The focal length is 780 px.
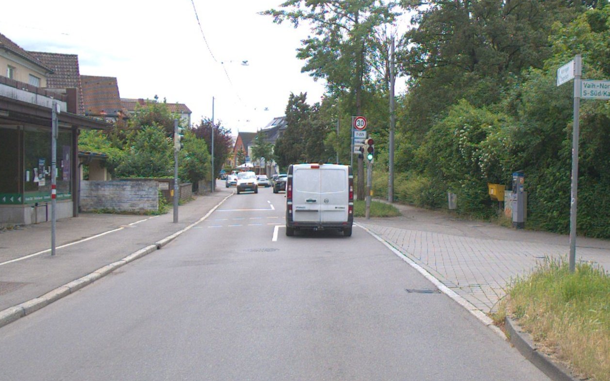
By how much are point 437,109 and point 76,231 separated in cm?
1847

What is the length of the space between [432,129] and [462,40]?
429cm

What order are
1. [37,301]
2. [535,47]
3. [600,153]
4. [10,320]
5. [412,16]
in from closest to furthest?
[10,320] < [37,301] < [600,153] < [535,47] < [412,16]

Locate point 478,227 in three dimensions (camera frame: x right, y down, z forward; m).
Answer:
(5.95, 1.20, 26.54)

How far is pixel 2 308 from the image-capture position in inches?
402

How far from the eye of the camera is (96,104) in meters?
74.5

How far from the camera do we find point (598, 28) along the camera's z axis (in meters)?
30.1

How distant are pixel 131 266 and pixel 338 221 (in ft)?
22.0

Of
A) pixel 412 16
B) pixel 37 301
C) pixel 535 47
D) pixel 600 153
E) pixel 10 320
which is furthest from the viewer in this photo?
pixel 412 16

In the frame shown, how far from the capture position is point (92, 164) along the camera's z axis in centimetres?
3748

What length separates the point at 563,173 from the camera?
24638 millimetres

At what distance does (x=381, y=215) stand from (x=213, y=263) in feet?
57.7

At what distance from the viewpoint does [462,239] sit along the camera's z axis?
22082 millimetres

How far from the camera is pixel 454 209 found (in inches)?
1280

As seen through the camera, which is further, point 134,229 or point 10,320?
point 134,229

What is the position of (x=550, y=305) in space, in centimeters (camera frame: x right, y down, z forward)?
(265, 118, 829)

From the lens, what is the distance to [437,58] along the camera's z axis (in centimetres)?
3746

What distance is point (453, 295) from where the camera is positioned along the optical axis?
10.8 m

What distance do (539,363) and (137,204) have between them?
27.4 metres

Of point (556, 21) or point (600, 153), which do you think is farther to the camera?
point (556, 21)

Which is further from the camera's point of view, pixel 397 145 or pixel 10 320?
pixel 397 145

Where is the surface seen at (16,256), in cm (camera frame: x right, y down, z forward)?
(-592, 129, 1655)

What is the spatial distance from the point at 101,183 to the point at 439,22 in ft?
51.3
